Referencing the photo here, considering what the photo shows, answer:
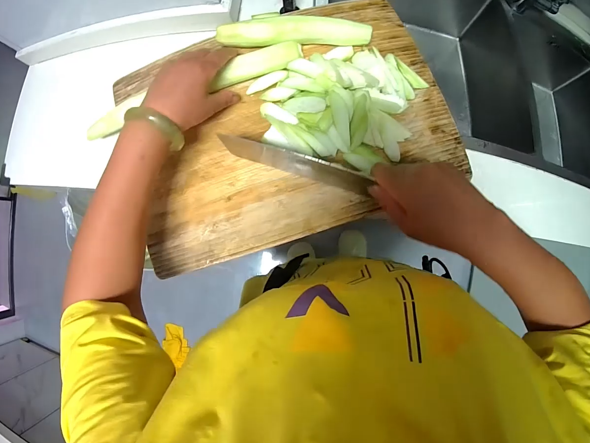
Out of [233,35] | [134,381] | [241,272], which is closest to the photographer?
[134,381]

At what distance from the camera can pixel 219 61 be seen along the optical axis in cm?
29.9

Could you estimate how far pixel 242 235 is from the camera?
0.359 m

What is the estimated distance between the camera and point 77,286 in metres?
0.221

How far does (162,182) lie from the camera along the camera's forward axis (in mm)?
356

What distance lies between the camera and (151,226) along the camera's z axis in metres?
0.355

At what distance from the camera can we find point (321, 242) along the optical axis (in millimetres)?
1390

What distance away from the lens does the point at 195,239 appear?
0.357m

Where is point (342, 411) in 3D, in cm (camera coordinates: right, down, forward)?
(3.2, 11.4, 15.6)

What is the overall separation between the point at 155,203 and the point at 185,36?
0.275 m

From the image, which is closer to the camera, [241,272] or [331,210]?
[331,210]

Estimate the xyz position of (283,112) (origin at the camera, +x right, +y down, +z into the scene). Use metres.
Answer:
(-0.011, -0.127, 0.339)

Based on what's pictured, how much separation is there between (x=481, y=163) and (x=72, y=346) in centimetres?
52.4

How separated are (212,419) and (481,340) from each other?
205 mm

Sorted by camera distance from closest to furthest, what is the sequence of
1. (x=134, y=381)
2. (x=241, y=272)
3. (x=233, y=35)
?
(x=134, y=381) < (x=233, y=35) < (x=241, y=272)

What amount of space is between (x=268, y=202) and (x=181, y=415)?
0.252m

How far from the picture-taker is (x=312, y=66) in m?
0.331

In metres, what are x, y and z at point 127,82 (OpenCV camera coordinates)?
(-0.240, -0.209, 0.363)

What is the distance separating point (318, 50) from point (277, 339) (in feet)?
1.159

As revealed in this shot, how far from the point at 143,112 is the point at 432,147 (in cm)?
34.1

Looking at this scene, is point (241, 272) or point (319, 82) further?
point (241, 272)

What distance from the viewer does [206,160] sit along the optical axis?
1.177 feet
